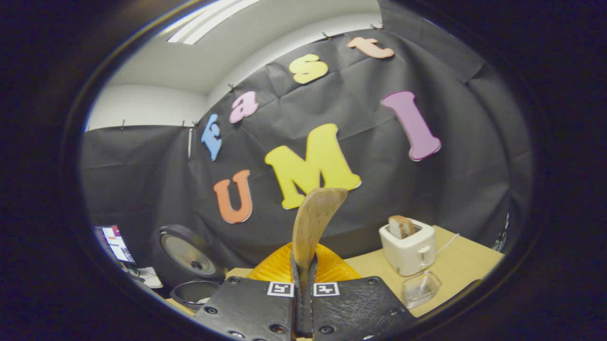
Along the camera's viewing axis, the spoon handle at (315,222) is 4 in out.
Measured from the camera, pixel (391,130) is 20 in away.
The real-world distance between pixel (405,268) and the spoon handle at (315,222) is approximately 17 in.
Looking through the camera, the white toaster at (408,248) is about 12 in away.
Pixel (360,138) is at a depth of 22 in.
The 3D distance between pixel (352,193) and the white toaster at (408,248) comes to 13 in.
